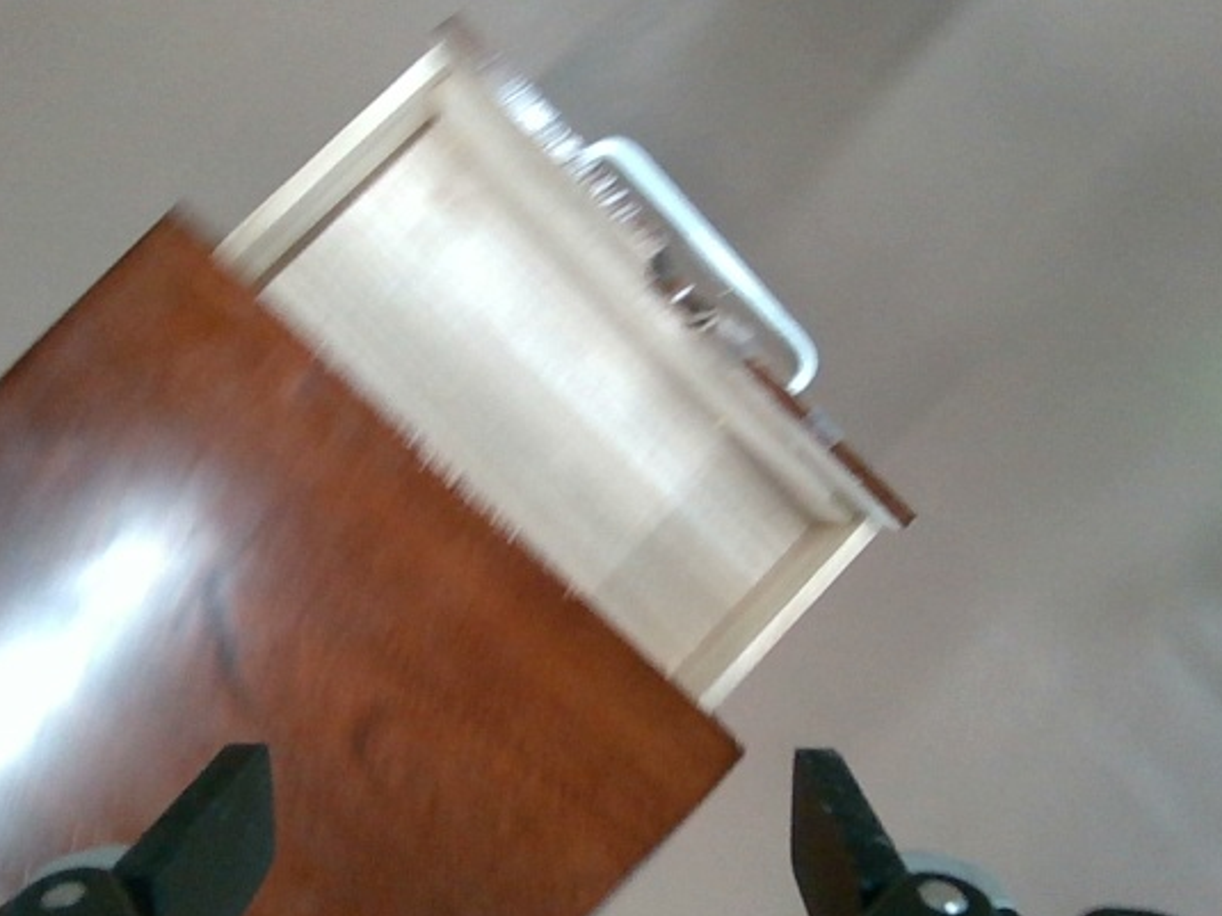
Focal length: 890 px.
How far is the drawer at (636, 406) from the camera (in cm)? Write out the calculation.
Real size ≈ 32.0 cm
Endpoints: (348, 126), (823, 588)
Size in pixels = √((823 - 348)² + (588 - 126)²) = 663 px
Distance from the camera = focal length · real size / size in pixels = 890 · 32.0 / 663 = 43.0 cm
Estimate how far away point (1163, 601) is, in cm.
66.8
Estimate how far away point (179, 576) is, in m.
0.36
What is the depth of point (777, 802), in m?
0.63
